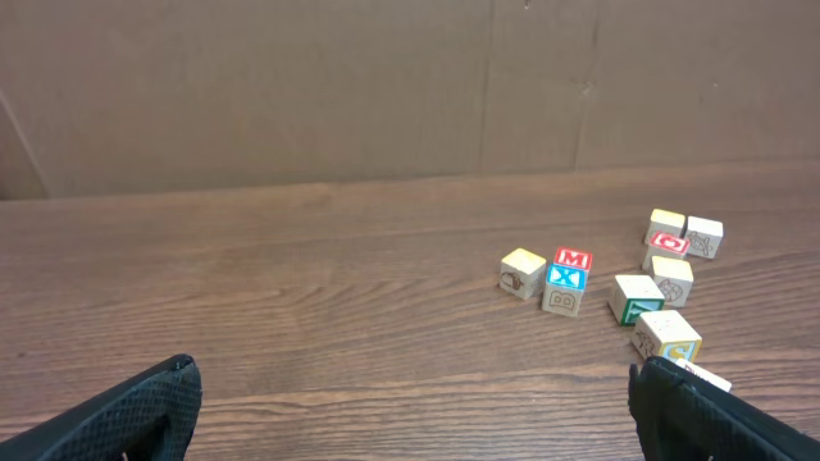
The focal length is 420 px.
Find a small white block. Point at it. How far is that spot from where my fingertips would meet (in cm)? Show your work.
Where the fingertips would meet: pixel (407, 378), depth ≈ 9.5 cm
Small white block: pixel (705, 229), depth ≈ 41.6 cm
Forward = object depth − fingertip depth = 41.6 − 9.5 = 32.1 cm
Right of the fingertips ≈ 29.7 cm
Down from the fingertips ≈ -3.6 cm
Total distance = √(forward² + right² + down²) = √(32.1² + 29.7² + (-3.6)²) = 43.9 cm
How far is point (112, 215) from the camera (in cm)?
52.9
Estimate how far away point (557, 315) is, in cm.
35.5
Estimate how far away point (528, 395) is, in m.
0.29
